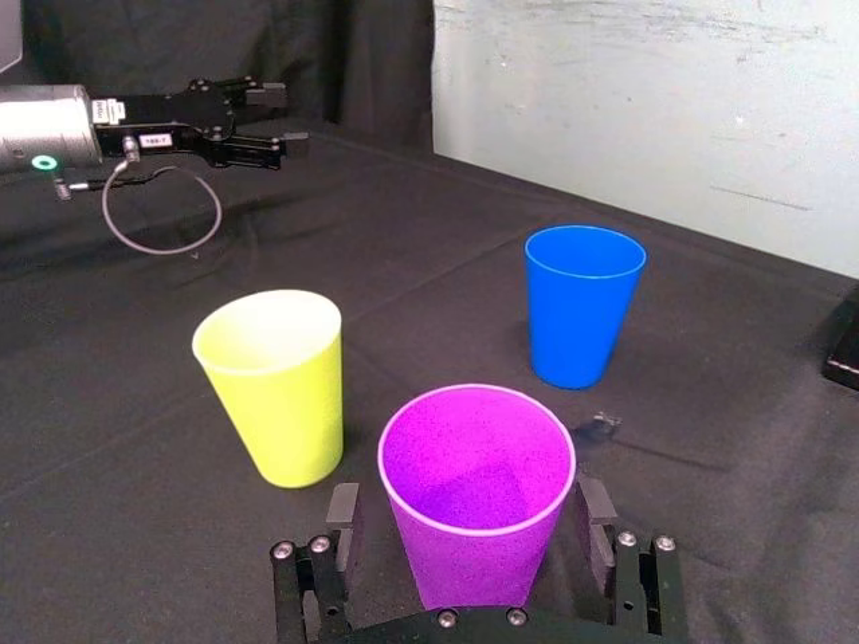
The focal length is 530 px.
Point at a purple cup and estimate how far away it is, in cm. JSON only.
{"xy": [475, 459], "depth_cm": 21.3}
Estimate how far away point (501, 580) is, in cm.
16.3
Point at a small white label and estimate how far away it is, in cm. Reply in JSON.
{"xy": [148, 140], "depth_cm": 38.7}
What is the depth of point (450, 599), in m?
0.177
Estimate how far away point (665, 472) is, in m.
0.262
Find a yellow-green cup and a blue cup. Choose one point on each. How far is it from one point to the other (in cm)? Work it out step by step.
Yellow-green cup: at (266, 349), depth: about 25.9 cm
Blue cup: at (568, 336), depth: about 28.8 cm
Offset across the image: about 15.5 cm
Depth offset = 28.8 - 25.9 = 2.9 cm
Total distance = sqrt(offset across the image^2 + depth offset^2) = sqrt(15.5^2 + 2.9^2) = 15.8 cm
